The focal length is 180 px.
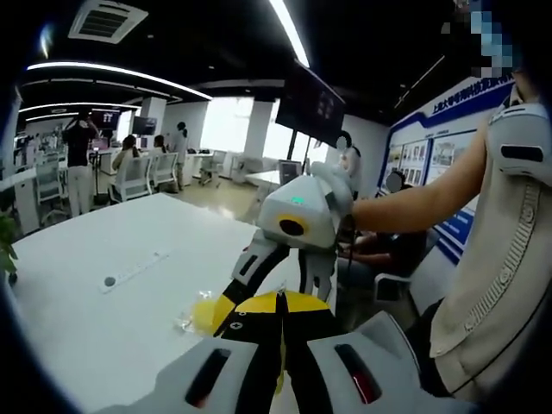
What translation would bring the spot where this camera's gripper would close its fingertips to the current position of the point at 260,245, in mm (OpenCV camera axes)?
(-18, -9, 67)

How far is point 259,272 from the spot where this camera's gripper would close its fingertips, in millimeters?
63

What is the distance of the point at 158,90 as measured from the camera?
3952 mm

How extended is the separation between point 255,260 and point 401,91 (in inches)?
148.52

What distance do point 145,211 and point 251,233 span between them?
0.60m

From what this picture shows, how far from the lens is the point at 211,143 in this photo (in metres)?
5.18

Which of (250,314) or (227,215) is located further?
(227,215)

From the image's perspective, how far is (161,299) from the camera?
357 millimetres

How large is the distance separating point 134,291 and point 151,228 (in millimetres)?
382

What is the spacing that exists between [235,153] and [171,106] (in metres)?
3.67

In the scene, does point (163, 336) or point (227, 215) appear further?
point (227, 215)

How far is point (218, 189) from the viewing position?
4.35 meters

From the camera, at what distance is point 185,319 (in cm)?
33.0

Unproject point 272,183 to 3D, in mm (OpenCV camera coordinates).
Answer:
(-83, -294, 2265)

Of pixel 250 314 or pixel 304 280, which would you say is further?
pixel 304 280

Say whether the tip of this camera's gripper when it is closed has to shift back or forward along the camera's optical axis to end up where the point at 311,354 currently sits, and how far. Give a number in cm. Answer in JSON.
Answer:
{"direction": "back", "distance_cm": 7.9}

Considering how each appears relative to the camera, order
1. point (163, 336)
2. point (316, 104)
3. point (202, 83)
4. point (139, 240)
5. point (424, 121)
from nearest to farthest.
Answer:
point (163, 336) < point (139, 240) < point (316, 104) < point (424, 121) < point (202, 83)

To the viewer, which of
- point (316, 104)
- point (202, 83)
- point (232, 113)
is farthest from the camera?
point (232, 113)

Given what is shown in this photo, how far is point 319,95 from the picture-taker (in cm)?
85.9

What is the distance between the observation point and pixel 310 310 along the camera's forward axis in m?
0.08

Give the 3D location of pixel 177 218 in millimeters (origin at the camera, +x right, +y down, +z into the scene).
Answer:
(-511, 59, 809)

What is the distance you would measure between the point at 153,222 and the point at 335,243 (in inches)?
32.89

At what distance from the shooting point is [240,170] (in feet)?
16.03

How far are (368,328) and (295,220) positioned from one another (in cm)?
34.2

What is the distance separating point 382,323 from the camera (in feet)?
0.90

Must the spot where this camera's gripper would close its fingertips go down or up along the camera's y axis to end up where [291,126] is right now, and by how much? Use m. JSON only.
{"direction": "up", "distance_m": 0.433}

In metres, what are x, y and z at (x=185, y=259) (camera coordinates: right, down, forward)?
(-0.322, 0.180, 0.551)
